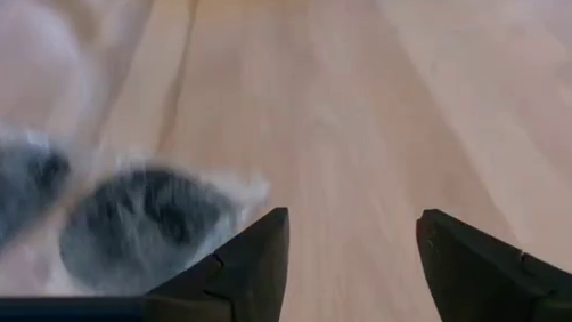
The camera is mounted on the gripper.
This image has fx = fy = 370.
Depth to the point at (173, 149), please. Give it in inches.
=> Around 9.9 in.
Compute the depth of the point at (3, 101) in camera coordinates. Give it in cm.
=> Around 30.3 cm.
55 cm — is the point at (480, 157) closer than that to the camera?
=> Yep.
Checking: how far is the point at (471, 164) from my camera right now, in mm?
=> Around 223 mm.
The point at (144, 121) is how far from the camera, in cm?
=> Around 27.4 cm.
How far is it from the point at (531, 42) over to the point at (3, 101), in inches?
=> Around 17.3 in.
